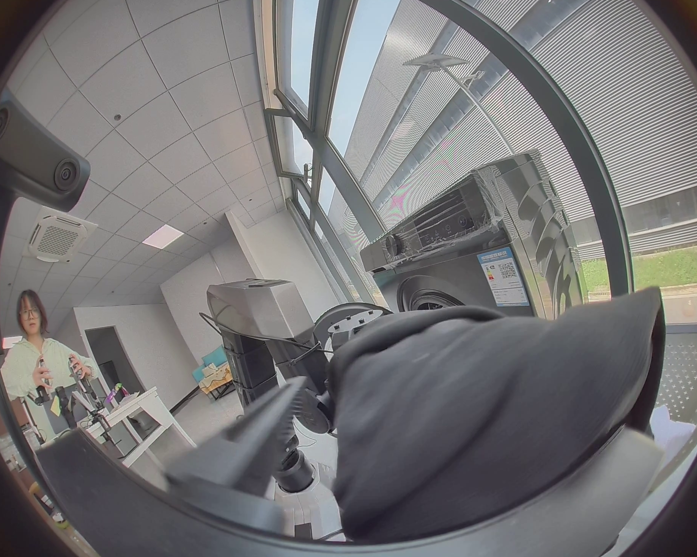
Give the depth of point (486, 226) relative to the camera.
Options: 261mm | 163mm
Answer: 261mm
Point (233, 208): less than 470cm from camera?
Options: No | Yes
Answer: Yes
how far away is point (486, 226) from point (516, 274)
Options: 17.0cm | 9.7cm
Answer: 9.7cm
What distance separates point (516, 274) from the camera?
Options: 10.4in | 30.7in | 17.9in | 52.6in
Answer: 10.4in
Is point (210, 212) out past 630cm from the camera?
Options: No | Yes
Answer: No
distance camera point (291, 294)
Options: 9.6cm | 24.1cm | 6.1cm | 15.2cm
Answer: 24.1cm
